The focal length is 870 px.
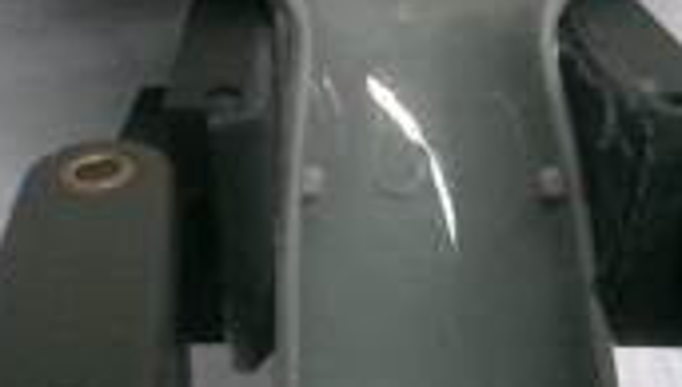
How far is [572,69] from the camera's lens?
89mm

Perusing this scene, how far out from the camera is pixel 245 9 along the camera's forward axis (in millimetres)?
94

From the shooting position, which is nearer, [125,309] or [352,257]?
[125,309]

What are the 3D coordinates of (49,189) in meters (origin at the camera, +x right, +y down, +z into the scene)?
(-0.024, 0.000, 0.071)

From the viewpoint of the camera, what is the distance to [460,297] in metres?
0.08

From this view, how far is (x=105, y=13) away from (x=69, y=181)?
0.07 metres

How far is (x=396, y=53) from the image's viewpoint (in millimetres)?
94

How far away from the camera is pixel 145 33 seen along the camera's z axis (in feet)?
0.43

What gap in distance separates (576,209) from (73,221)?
4.6cm

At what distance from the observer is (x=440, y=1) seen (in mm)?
98

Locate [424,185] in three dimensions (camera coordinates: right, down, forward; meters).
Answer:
(0.008, -0.001, 0.087)

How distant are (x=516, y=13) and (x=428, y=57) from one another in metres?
0.01

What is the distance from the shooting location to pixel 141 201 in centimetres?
7.0

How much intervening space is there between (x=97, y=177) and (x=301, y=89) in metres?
0.02

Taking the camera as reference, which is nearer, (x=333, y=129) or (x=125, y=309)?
(x=125, y=309)

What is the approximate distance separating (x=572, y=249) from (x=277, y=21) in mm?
39

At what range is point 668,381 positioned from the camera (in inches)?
5.03

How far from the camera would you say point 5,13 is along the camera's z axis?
129 mm

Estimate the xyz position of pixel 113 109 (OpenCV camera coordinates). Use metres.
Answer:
(-0.034, -0.013, 0.128)

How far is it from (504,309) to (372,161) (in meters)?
0.02
